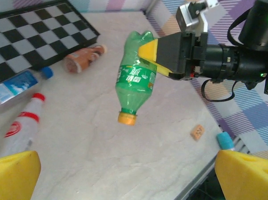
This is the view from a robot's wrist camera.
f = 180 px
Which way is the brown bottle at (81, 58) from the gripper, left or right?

Left

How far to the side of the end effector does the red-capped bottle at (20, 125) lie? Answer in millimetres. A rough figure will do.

Left: 220 millimeters

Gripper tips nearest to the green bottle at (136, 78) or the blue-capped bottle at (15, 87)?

The green bottle

